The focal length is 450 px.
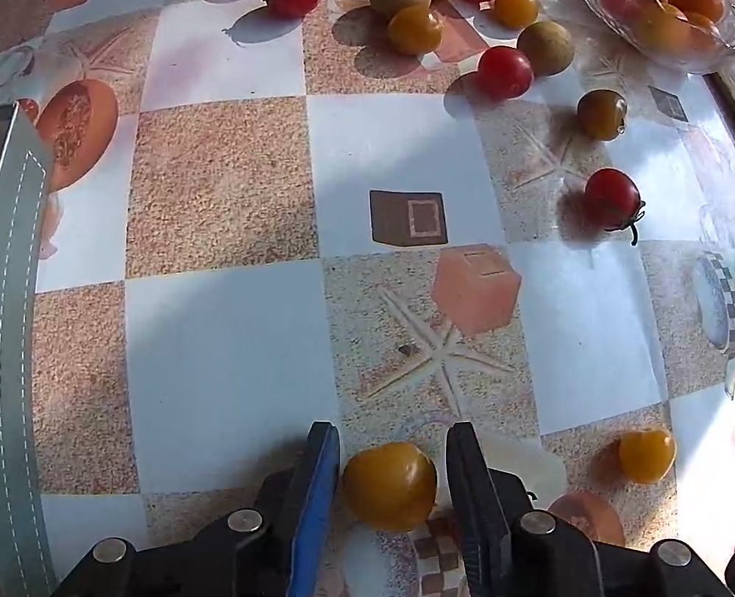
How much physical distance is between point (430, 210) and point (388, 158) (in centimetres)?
2.4

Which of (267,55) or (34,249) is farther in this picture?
(267,55)

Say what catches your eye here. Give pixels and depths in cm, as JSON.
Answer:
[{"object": "yellow tomato", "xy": [391, 484], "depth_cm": 11.0}]

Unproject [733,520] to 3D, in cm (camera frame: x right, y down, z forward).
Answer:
(16.6, 10.0, 13.7)

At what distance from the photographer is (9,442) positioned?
9.3 centimetres

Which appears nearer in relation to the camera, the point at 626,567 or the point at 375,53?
the point at 626,567

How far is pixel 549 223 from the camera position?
6.18 inches

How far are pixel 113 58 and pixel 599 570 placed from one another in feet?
0.746

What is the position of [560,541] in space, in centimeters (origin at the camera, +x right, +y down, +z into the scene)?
(3.5, 4.4, 6.8)

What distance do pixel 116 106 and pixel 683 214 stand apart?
24.7 cm

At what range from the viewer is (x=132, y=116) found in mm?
145

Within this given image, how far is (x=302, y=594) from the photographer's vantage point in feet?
0.229

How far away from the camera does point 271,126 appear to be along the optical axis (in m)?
0.151

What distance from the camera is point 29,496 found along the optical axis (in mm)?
99

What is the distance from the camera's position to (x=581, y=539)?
6.8cm

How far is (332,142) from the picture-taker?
0.152 m

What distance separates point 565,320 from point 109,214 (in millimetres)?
161

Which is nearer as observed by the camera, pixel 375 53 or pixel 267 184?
pixel 267 184
